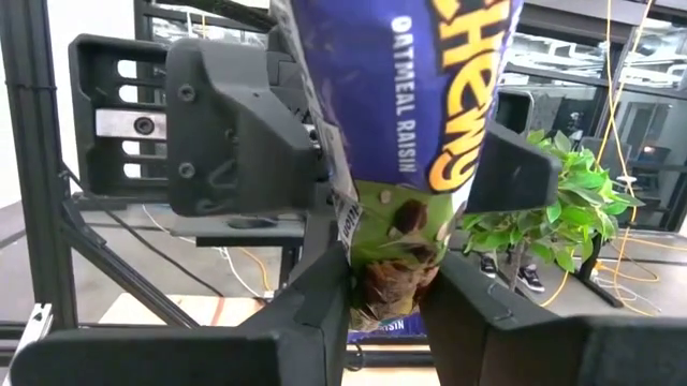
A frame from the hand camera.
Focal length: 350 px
What's the z-distance of the spot at (664, 262) from the camera (cm)? Return JSON.
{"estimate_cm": 354.7}
What's the z-distance of the spot at (523, 282) from the camera (cm)? Return JSON.
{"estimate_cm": 277.5}
What's the z-distance of the spot at (407, 281) from the camera (cm)? Return JSON.
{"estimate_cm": 8.5}
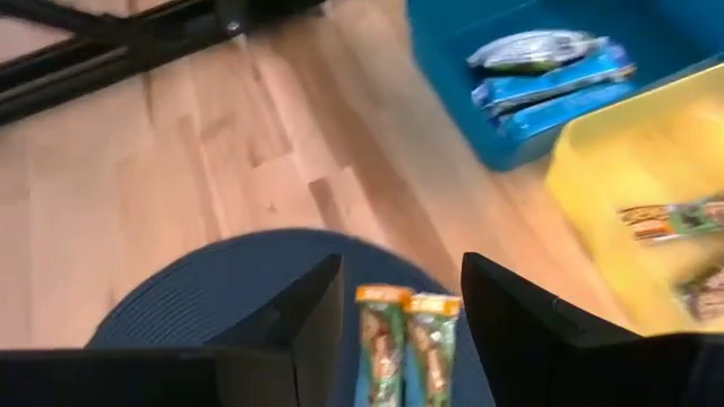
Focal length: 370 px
What's the z-distance of the spot at (371, 225) from the camera (cm)? Return JSON.
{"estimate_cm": 32.0}
What's the z-distance of the spot at (222, 22) from the camera (cm)? Return JSON.
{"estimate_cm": 40.5}
What's the z-distance of the spot at (653, 242) from the camera (cm)? Return JSON.
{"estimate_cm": 28.8}
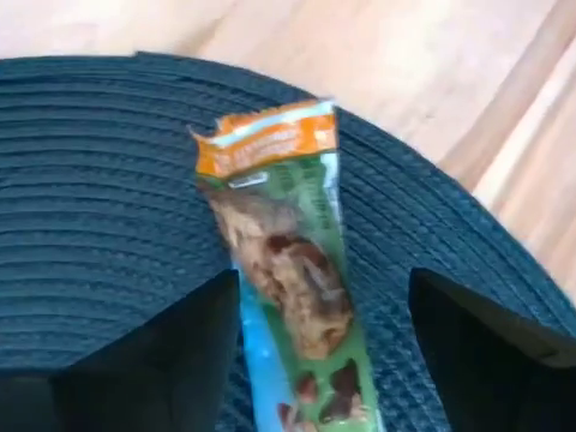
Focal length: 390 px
What's the z-distance of the spot at (323, 186) from the camera (cm)? Return JSON.
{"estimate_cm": 10.2}
What's the z-distance of the spot at (161, 52) from the camera (cm)? Return JSON.
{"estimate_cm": 12.6}
What's the z-distance of the spot at (330, 253) from the camera (cm)? Return JSON.
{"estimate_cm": 10.2}
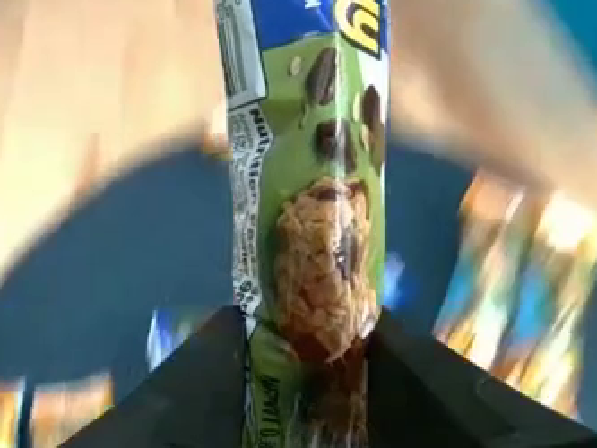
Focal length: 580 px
What's the z-distance of the spot at (445, 249) from the camera (cm)? Return JSON.
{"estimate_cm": 33.6}
What's the z-distance of the spot at (276, 83) from the camera (cm)? Return JSON.
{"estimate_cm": 9.1}
What's the z-distance of the spot at (31, 167) from the camera (cm)? Return JSON.
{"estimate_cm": 38.8}
